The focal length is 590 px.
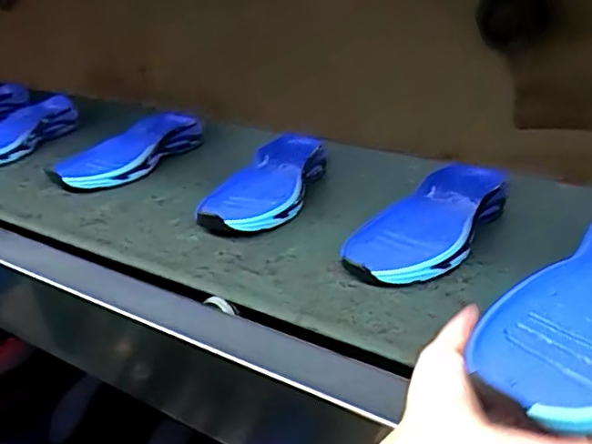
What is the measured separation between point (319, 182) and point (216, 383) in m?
0.261

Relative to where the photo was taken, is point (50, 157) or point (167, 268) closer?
point (167, 268)

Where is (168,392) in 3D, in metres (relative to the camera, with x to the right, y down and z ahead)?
(-0.152, 0.203, 0.704)

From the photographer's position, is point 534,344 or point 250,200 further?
point 250,200

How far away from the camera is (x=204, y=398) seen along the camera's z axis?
2.302 ft

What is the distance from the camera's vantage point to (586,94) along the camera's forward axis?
11.6 centimetres

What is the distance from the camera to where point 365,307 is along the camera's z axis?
459 mm

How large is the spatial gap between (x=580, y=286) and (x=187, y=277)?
0.309 m

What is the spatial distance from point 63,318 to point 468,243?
0.427 meters

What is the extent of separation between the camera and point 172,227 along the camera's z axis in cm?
59.0

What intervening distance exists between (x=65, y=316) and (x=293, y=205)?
0.275m

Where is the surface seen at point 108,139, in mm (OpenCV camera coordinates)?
(-233, -103, 737)

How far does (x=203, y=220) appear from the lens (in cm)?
57.0

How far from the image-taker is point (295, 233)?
0.574 metres

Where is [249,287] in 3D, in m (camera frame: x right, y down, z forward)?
(-0.039, 0.054, 0.493)

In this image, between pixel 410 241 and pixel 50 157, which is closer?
pixel 410 241

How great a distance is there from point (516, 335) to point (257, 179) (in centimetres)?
37.4

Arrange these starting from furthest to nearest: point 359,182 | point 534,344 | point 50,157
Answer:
point 50,157 → point 359,182 → point 534,344

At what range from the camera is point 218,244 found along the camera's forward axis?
55.5cm

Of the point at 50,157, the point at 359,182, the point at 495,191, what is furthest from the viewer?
the point at 50,157

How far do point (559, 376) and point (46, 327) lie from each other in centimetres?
54.4

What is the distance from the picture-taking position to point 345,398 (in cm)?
36.5

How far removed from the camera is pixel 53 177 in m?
0.677
